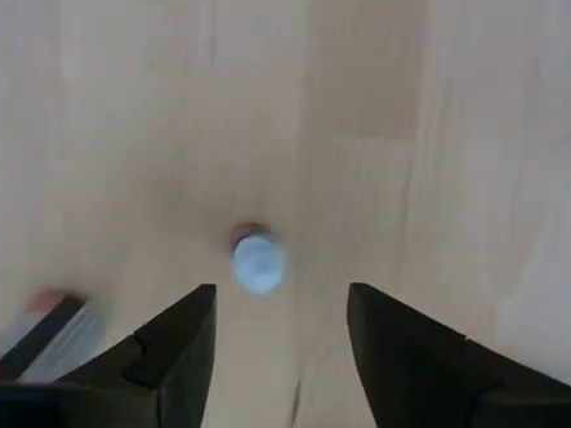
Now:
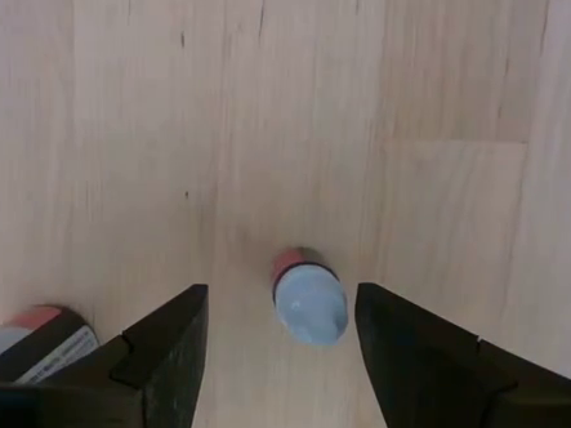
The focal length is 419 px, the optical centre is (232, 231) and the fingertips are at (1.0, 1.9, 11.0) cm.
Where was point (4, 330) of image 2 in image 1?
[24, 315]
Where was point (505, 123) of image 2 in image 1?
[398, 128]
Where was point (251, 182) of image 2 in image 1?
[212, 171]
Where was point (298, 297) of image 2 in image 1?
[248, 259]
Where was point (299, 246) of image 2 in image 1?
[248, 221]
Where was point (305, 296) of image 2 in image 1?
[253, 258]
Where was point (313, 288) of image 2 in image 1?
[257, 249]
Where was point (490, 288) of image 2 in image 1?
[388, 248]
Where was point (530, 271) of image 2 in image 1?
[416, 236]
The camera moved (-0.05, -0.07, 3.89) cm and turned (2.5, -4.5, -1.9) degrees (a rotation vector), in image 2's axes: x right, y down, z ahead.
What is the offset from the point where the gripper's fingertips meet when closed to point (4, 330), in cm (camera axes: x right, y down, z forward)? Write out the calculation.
Match in image 1: (24, 315)
Lens distortion: small
Corrected for the turn = (24, 315) rotated by (-2.5, 4.5, 1.9) degrees = (59, 325)
Shift in x = 59 - 4 = 55 px
Pixels from centre = 59 - 232 = -173 px
Depth = (focal length * move right - pixels from centre * move ahead) / shift = (419 * (-0.05) - (-173) * 3.89) / 55 = (-20.95 - (-672.97)) / 55 = 652.02 / 55 = 11.9 cm
Right of the camera = (x - centre x) * depth / focal length = (4 - 232) * 11.9 / 419 = -6.5 cm
Down from the camera = (y - centre y) * depth / focal length = (330 - 231) * 11.9 / 419 = 2.8 cm
From the fingertips = (right, down, depth) - fingertips = (-6.5, 2.8, 11.9) - (1.0, 1.9, 11.0) = (-7.5, 0.9, 0.9) cm
Between the fingers? no
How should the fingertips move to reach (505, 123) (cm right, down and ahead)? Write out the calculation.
Match in image 1: (398, 128)
Lens distortion: small
Corrected for the turn = (398, 128) rotated by (-2.5, 4.5, 1.9) degrees = (439, 150)
Shift in x = 439 - 505 = -66 px
Pixels from centre = 439 - 232 = 207 px
Depth = (focal length * move right - pixels from centre * move ahead) / shift = (419 * (-0.05) - 207 * 3.89) / (-66) = (-20.95 - 805.23) / (-66) = -826.18 / (-66) = 12.5 cm
Right of the camera: about 8.3 cm
Down from the camera: about -3.3 cm
From the fingertips = (right, down, depth) - fingertips = (8.3, -3.3, 12.5) - (1.0, 1.9, 11.0) = (7.3, -5.2, 1.5) cm
Between the fingers? no
